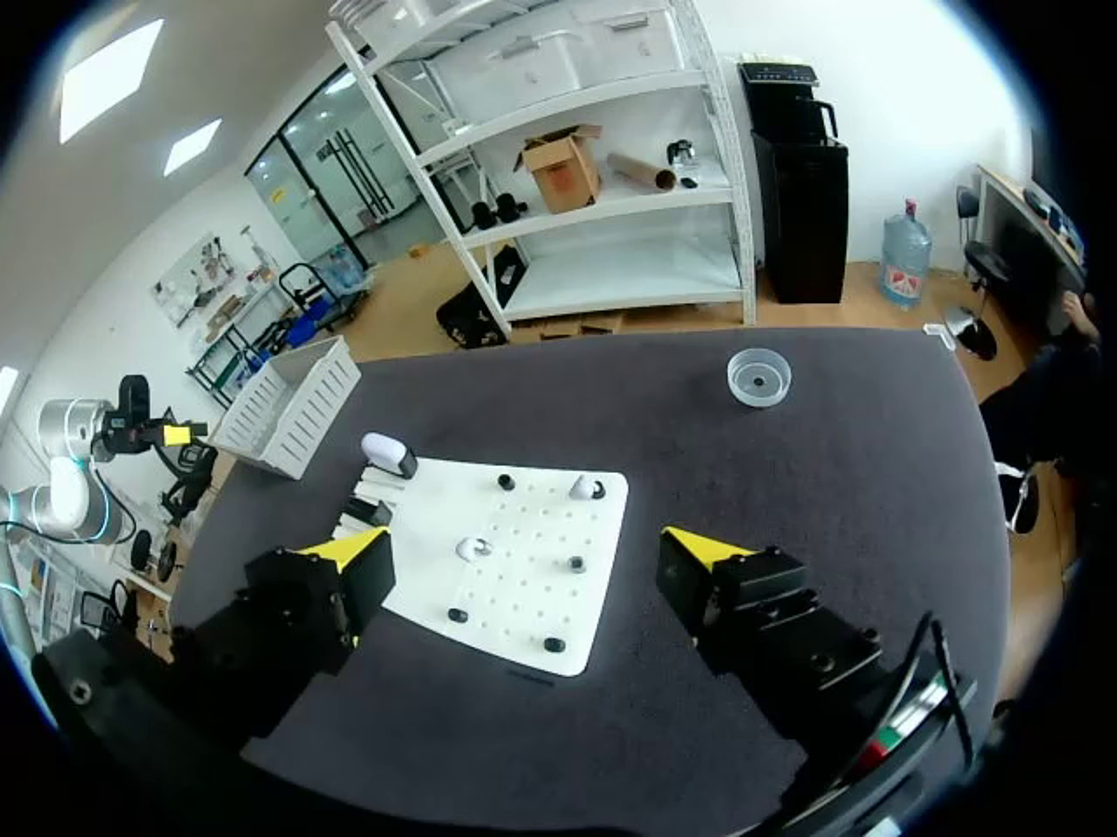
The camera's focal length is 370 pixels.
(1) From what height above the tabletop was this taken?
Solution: ~26.0 cm
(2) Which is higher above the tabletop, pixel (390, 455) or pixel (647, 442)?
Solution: Pixel (390, 455)
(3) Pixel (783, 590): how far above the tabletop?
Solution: ~17.0 cm
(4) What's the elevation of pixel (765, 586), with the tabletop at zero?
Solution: ~17.4 cm
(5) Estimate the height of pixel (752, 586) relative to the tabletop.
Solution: ~17.5 cm
